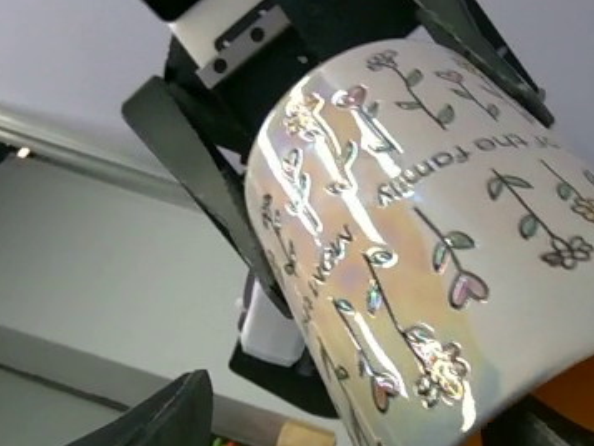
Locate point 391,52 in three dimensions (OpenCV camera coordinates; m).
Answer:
(0.025, -0.045, 0.177)

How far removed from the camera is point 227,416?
7.643 ft

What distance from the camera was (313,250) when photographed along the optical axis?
0.496ft

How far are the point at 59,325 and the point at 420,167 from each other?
2454mm

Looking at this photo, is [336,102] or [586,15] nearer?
[336,102]

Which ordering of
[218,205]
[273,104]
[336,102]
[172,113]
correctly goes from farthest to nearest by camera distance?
1. [273,104]
2. [172,113]
3. [218,205]
4. [336,102]

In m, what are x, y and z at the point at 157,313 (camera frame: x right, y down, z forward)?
(-0.519, 0.341, 2.469)

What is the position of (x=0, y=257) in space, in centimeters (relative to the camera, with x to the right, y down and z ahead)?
(-112.0, 13.4, 256.1)

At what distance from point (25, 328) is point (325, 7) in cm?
238.6

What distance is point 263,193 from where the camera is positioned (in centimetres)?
17.5

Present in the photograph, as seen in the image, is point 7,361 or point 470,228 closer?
point 470,228

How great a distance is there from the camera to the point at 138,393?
2426mm

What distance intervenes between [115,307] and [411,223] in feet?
8.056

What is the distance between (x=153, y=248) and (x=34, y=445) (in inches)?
33.39

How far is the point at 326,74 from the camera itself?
17.6 centimetres

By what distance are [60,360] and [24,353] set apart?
155 mm

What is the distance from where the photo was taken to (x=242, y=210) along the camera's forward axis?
0.220 m

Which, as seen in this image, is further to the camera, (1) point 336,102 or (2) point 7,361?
(2) point 7,361

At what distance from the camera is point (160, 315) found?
2.465 m

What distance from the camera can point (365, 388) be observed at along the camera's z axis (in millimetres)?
128

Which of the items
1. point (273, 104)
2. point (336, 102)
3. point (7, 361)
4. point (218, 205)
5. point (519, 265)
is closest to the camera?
point (519, 265)

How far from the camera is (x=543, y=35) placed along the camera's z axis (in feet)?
2.070

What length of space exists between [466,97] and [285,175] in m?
0.049
